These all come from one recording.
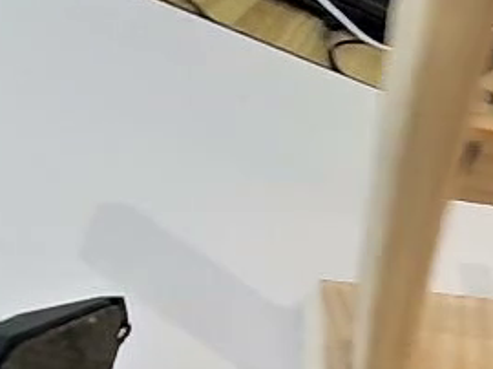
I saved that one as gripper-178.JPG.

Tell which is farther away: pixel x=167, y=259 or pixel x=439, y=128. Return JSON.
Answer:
{"estimate": "pixel x=167, y=259"}
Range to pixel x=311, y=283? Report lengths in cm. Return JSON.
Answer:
{"estimate_cm": 27.6}
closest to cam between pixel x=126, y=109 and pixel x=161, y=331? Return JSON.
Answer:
{"estimate": "pixel x=161, y=331"}
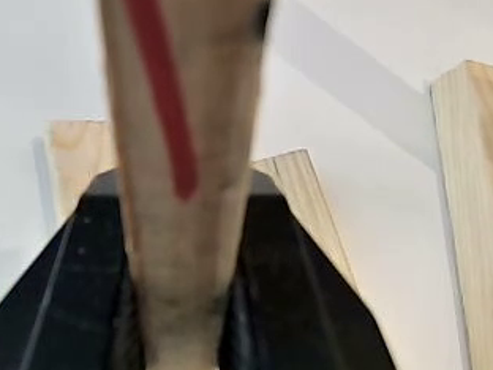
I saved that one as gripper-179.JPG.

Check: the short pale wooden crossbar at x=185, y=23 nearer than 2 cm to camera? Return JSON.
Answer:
{"estimate": false}
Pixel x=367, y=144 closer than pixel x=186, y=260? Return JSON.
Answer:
{"estimate": false}
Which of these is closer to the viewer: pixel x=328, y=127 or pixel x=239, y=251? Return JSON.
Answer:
{"estimate": "pixel x=239, y=251"}
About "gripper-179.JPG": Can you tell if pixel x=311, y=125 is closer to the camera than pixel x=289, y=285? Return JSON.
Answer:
{"estimate": false}
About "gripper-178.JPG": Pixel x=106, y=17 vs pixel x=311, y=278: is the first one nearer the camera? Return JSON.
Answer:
{"estimate": false}
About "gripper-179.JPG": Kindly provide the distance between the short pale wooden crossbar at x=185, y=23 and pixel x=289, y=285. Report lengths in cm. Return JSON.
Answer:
{"estimate_cm": 3.8}
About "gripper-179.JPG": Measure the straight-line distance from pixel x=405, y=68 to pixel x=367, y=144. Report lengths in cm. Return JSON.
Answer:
{"estimate_cm": 6.1}
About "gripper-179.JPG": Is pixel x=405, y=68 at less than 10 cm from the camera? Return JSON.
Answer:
{"estimate": false}
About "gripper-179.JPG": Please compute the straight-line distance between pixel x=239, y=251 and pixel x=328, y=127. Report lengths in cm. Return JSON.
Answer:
{"estimate_cm": 17.8}
